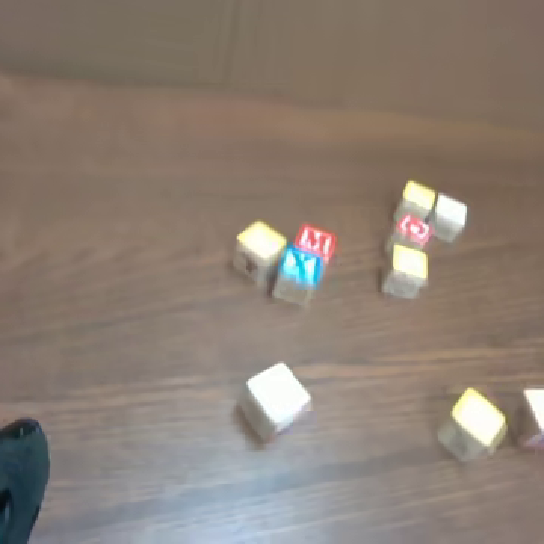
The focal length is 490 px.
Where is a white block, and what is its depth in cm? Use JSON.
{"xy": [274, 401], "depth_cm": 29.7}
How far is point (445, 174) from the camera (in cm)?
58.0
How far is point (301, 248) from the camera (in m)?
0.391
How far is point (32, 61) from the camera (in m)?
0.504
